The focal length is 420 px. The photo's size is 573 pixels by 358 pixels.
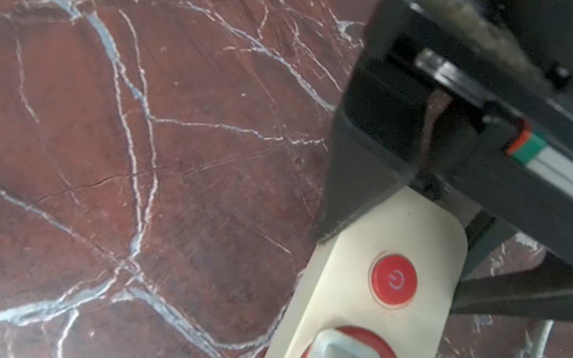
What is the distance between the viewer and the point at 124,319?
6.21 inches

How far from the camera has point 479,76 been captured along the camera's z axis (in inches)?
2.90

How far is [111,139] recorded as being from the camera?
0.171 meters

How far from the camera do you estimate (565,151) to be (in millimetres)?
76

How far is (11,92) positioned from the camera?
6.70 inches

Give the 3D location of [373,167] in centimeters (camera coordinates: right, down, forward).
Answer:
(2.0, -0.3, 9.6)

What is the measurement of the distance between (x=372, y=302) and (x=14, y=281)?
4.64 inches

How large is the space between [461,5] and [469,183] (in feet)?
0.113

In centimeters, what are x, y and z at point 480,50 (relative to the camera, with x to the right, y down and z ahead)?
(3.5, -2.2, 7.2)

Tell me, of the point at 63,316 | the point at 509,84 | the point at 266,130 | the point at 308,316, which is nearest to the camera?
the point at 509,84

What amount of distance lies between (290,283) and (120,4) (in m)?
0.127

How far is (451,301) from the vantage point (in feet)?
0.474

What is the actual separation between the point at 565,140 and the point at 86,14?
7.03 inches

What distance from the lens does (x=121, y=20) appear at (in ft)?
0.596

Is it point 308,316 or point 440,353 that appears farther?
point 440,353

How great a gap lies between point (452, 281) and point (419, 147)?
0.227 feet

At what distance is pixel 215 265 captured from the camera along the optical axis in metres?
0.165

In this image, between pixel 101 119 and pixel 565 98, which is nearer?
pixel 565 98

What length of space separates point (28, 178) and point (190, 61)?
6.9 cm

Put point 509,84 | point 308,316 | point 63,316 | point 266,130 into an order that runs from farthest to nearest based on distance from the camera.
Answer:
point 266,130
point 63,316
point 308,316
point 509,84

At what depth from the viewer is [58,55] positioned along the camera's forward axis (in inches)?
6.91

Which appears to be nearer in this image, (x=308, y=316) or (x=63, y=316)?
(x=308, y=316)

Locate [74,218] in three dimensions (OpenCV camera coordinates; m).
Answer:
(-0.072, 0.012, 0.163)
